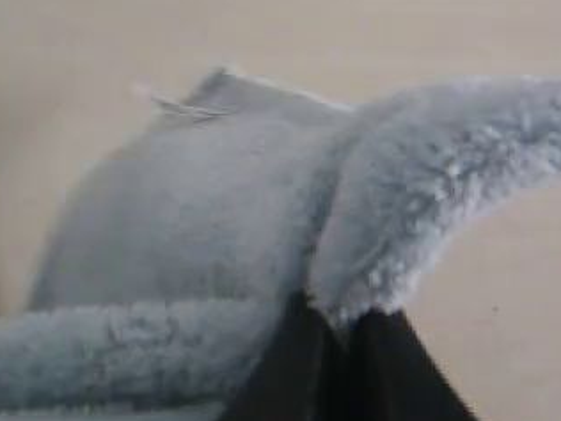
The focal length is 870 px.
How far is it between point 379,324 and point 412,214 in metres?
0.016

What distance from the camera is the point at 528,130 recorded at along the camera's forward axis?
0.114 metres

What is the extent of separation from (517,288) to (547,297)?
0.058 feet

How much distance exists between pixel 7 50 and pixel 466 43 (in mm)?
277

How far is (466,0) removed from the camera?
0.562m

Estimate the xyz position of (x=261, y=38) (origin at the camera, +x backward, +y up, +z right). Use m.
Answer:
(-0.531, 0.106, -0.012)

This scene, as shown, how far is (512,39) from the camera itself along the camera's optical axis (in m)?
0.553

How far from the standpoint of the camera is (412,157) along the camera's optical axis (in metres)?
0.115

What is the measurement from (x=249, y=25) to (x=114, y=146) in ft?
0.376

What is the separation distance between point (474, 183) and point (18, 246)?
384 millimetres

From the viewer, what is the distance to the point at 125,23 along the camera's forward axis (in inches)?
20.64

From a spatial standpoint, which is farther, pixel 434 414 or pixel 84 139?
pixel 84 139

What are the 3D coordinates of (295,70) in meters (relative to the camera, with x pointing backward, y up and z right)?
(-0.524, 0.085, 0.009)

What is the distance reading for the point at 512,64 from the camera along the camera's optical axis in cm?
54.5

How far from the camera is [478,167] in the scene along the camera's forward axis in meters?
0.114

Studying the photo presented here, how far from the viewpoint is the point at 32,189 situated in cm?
47.6

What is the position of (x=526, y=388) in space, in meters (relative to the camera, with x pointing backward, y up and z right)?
(-0.462, -0.092, 0.128)

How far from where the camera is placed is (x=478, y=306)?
1.564 feet

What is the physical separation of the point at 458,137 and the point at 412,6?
18.15 inches
